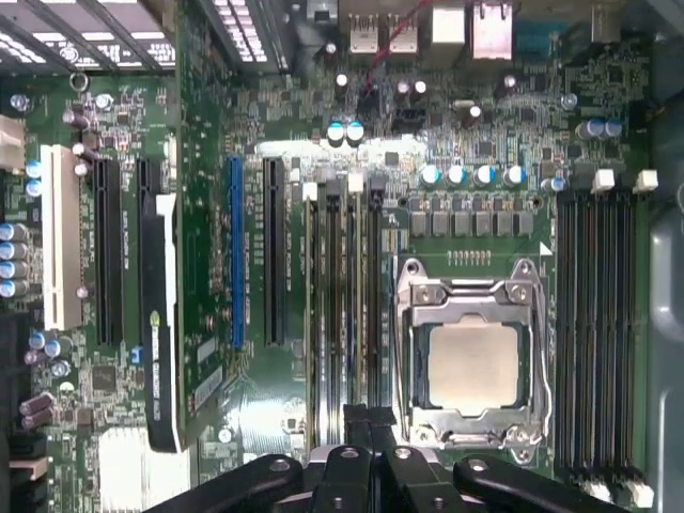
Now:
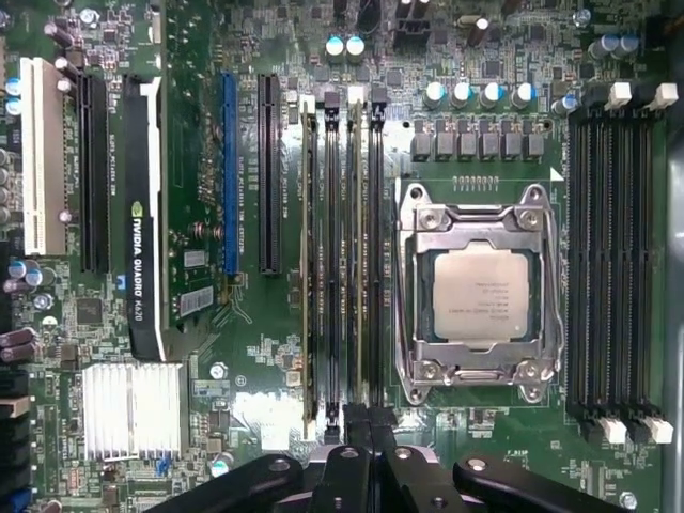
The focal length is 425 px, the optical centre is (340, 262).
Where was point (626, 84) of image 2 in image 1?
[610, 171]
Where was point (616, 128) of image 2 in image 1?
[601, 208]
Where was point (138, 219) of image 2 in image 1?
[156, 327]
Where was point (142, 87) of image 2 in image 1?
[158, 199]
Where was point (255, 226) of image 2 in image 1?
[261, 298]
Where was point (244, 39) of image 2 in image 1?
[249, 121]
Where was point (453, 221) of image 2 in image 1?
[447, 295]
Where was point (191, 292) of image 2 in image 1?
[203, 382]
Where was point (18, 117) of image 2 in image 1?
[38, 198]
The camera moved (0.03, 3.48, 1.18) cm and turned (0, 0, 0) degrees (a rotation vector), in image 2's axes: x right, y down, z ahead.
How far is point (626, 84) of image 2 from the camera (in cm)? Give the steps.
In image 1: (610, 171)
Lens distortion: small
Without the rotation = (610, 171) rotated by (0, 0, 0) degrees = (610, 171)
Parallax in y = 171 - 84 = 87 px
Pixels from centre = 171 - 262 = -91 px
Depth = (focal length × move down - pixels from centre × move ahead) / parallax = (425 × 3.48 - (-91) × 1.18) / 87 = (1479 - (-107.38)) / 87 = 1586.38 / 87 = 18.2 cm
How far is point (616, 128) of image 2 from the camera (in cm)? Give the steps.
In image 1: (601, 208)
Lens distortion: small
Without the rotation = (601, 208) rotated by (0, 0, 0) degrees = (601, 208)
Parallax in y = 208 - 128 = 80 px
Pixels from centre = 208 - 262 = -54 px
Depth = (focal length × move down - pixels from centre × move ahead) / parallax = (425 × 3.48 - (-54) × 1.18) / 80 = (1479 - (-63.72)) / 80 = 1542.72 / 80 = 19.3 cm
